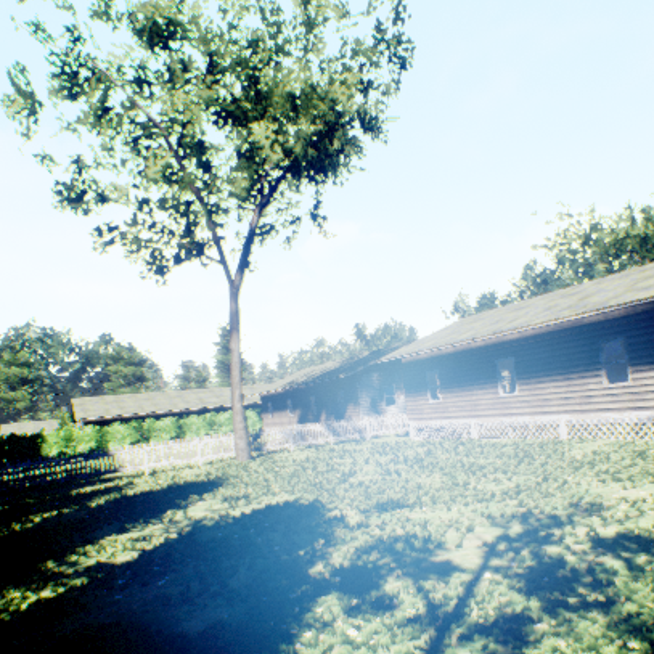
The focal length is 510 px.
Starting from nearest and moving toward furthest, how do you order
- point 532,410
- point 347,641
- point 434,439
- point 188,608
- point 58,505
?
point 347,641, point 188,608, point 58,505, point 532,410, point 434,439

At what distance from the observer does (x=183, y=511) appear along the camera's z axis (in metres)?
12.6

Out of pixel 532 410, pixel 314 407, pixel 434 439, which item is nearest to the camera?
pixel 532 410

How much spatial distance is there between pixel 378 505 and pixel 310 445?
68.9ft

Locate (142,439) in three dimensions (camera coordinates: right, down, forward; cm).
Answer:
(-1682, 1083, 4942)

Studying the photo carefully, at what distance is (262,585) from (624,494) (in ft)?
22.5

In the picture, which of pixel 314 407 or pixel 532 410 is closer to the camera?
pixel 532 410

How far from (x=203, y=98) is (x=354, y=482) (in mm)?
14058

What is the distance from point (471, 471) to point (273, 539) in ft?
21.3

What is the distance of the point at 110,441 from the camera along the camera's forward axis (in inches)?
1943

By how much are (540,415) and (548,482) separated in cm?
886

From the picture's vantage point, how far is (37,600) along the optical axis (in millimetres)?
6922

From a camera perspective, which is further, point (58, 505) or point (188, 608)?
point (58, 505)

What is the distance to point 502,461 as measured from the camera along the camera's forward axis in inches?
566

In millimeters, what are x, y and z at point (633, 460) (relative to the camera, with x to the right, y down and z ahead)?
(7895, 3441, 11976)

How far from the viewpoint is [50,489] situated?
74.9ft

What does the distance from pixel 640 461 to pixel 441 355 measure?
13092 mm

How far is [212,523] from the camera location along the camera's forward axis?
35.6 ft

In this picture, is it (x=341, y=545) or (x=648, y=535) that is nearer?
(x=648, y=535)

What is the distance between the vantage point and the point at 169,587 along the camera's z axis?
22.5 feet

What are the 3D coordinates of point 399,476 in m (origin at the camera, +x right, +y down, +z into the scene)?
(2.04, 4.25, 13.86)

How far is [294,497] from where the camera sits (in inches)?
511

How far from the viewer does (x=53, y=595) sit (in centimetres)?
702
